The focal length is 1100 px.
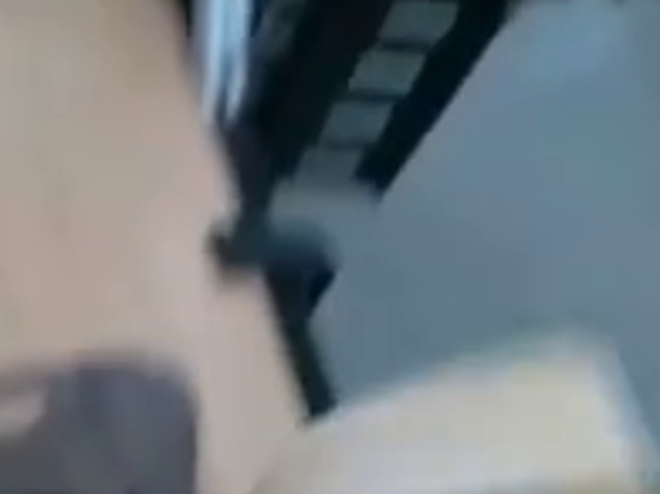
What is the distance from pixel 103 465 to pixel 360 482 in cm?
26.3

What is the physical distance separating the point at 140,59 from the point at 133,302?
14.8 cm

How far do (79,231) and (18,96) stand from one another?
79 millimetres

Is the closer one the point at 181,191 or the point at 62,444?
the point at 62,444

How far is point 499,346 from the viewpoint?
169.6 cm

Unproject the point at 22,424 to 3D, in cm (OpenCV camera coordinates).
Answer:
(-9.8, 5.6, 33.9)

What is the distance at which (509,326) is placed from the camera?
1.729m

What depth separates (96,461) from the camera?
0.350 meters

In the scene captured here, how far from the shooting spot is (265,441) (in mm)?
437

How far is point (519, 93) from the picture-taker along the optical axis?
210.9 cm

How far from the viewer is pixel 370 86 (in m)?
0.724

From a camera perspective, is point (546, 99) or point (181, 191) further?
point (546, 99)

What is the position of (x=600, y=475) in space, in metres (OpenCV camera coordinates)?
(0.025, 0.022, 0.107)

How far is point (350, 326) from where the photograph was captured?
160.5cm

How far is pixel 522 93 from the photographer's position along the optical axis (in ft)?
6.935

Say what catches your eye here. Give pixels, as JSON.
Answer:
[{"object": "tan rubber band", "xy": [472, 485]}]

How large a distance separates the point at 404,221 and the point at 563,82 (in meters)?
0.559

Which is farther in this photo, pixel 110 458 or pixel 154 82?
pixel 154 82
